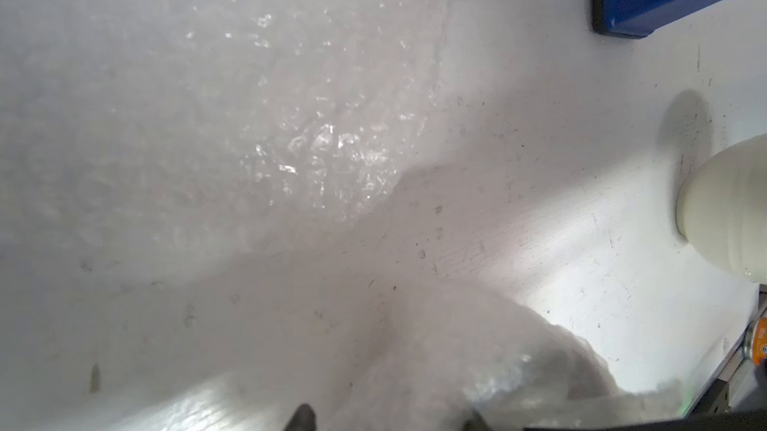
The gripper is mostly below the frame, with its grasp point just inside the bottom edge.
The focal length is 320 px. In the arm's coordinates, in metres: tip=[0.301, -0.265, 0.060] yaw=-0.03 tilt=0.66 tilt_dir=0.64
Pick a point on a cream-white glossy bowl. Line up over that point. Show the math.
Cream-white glossy bowl: pixel (745, 198)
Spot straight below the gripper: (383, 416)
Error right in the image: about 0.302 m
Error up in the image: about 0.063 m
Image right, in the arm's axes = (cos(yaw), sin(yaw)) = (cos(-0.03), sin(-0.03)) = (1.000, -0.030)
Image up, in the arm's axes = (-sin(yaw), cos(yaw)) = (0.030, 1.000)
Move = error right * image right + error up * image up = 0.302 * (1.000, -0.030) + 0.063 * (0.030, 1.000) = (0.304, 0.054) m
Target = tip + move = (0.301, -0.265) + (0.304, 0.054) = (0.605, -0.211) m
Distance to move = sqrt(0.304^2 + 0.054^2) = 0.309 m
Lined up before moving (within 0.02 m)? 0.309 >= 0.02, so no
